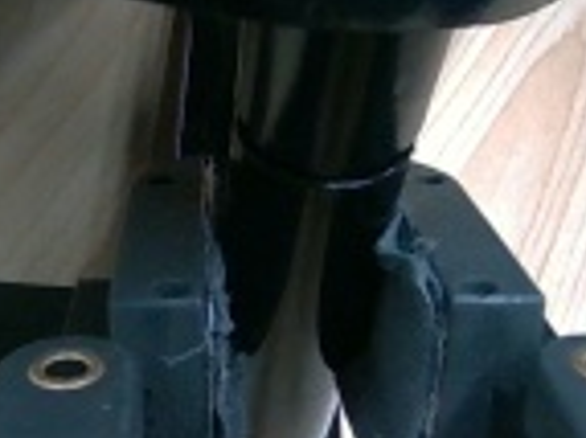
which is nearer, the spot at pixel x=14, y=235 or the spot at pixel x=268, y=173
Answer:
spot at pixel x=268, y=173
Work out how far the spot at pixel x=178, y=337 is from the spot at pixel x=354, y=47. Report lengths in centimetres. No need to be exact. Leave out the unit.
Answer:
3
the depth at the spot at pixel x=452, y=390? Report lengths in centimetres. No need to be exact. Leave out the unit.
Answer:
8
Give me the range from the camera to the spot at pixel x=178, y=337. Report lengths in centimetres. No need to be exact. Leave out the unit.
Answer:
8
What's the depth to the spot at pixel x=129, y=341? Report lengths in centimetres. No need to be exact. Leave out the unit.
Answer:
8
Less than 10 cm from the camera: is that where the spot at pixel x=186, y=427 is? Return a boolean.
Answer:
true
How far from the camera would you say the spot at pixel x=354, y=47 is? Report lengths in centimetres. No need to be exact. Leave out the unit.
Answer:
8
